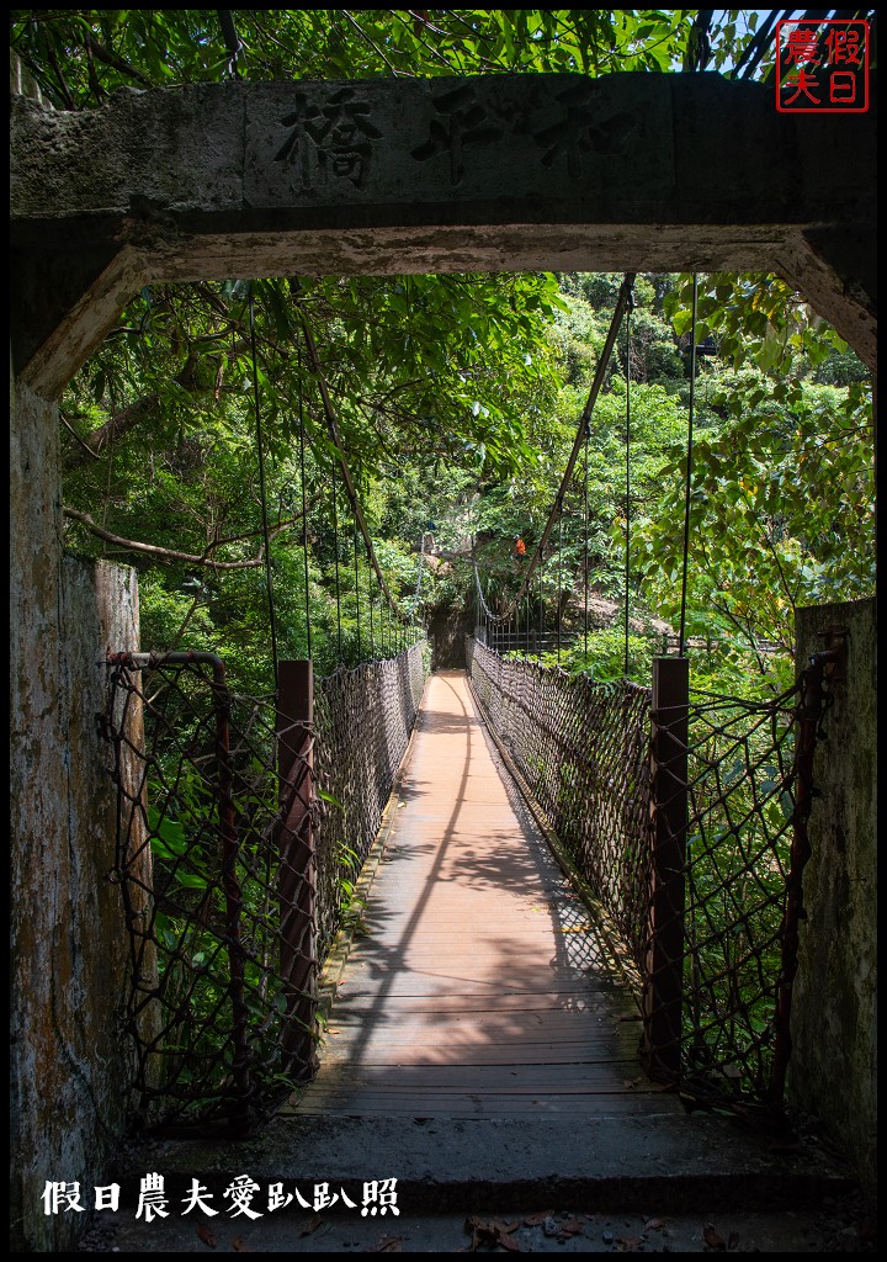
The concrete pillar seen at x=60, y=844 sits 2.2 m from the camera.
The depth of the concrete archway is 2.3 m.
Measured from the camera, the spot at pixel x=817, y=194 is 2.2 m away.
